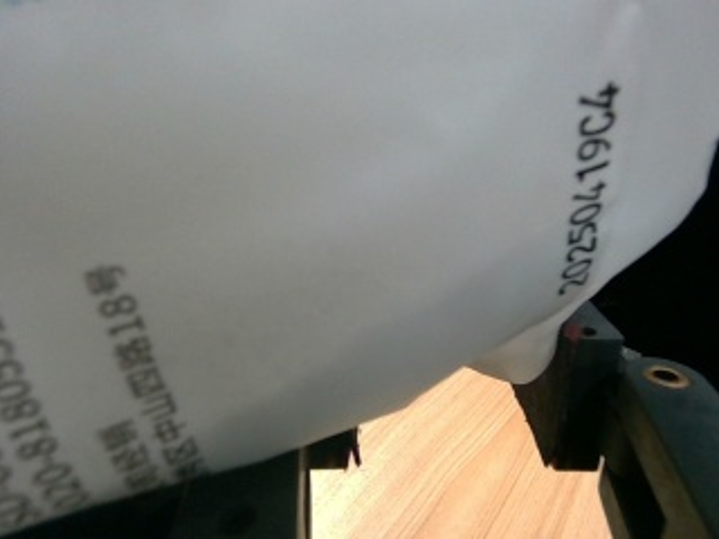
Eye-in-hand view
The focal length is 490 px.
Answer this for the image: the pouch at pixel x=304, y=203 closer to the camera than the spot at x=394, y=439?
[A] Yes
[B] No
A
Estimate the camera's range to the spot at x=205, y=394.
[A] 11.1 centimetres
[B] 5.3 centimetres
B
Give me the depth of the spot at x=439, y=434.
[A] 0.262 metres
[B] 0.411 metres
A
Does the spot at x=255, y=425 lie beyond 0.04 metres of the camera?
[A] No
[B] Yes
B
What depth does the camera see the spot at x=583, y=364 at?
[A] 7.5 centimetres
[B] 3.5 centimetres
A
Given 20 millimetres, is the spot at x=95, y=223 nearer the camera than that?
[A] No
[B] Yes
A
